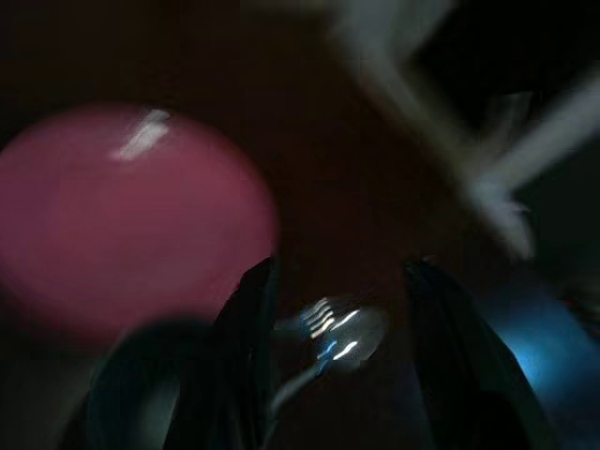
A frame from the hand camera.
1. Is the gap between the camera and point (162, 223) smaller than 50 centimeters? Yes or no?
yes
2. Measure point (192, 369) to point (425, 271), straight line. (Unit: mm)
55 millimeters
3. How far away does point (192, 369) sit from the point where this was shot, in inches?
2.8 inches
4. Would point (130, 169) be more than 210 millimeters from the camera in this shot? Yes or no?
yes
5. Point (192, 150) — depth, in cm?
35.2 centimeters
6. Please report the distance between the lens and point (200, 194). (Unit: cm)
33.0 centimeters
